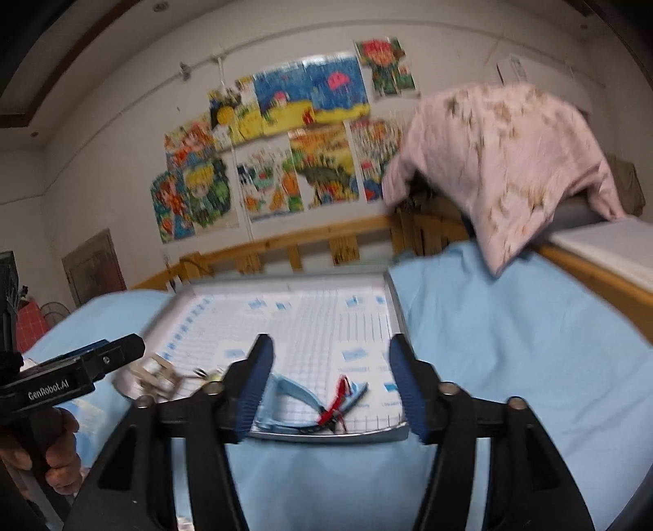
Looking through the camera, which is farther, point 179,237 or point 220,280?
point 179,237

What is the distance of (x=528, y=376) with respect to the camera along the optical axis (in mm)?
141

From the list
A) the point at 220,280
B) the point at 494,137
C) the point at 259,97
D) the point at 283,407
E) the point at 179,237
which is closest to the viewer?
the point at 283,407

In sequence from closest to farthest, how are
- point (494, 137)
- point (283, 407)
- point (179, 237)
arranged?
1. point (283, 407)
2. point (494, 137)
3. point (179, 237)

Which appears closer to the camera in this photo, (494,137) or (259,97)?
(494,137)

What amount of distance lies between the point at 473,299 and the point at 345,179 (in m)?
0.913

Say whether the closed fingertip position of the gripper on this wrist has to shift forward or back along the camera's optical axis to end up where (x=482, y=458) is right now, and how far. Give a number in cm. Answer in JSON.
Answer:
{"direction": "back", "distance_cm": 2.3}

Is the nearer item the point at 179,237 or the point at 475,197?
the point at 475,197

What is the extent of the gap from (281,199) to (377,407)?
3.393 feet

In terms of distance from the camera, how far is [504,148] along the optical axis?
0.922 feet

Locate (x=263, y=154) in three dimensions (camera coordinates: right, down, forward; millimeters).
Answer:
(-299, -555, 1026)

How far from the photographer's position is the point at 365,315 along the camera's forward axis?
0.321 metres

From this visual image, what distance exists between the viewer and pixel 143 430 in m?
0.050

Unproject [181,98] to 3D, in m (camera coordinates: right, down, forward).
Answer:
(-0.791, -0.953, 0.920)

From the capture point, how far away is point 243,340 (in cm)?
30.6

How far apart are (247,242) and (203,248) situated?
0.847ft

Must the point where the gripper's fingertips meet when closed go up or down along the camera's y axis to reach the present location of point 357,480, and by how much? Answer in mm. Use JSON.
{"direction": "down", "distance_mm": 109}

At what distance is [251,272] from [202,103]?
930 millimetres

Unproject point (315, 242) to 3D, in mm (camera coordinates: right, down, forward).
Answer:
(-59, -151, 1114)

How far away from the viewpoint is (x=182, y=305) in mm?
386

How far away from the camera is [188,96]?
3.016 ft

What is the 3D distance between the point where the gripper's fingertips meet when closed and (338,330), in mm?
177

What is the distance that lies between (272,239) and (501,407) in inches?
43.89

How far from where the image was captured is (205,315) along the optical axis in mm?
361

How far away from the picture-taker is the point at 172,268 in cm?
101.3

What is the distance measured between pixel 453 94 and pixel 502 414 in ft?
1.928

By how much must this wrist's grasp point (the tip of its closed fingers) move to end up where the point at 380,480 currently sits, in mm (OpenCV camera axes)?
(35, 106, 1)
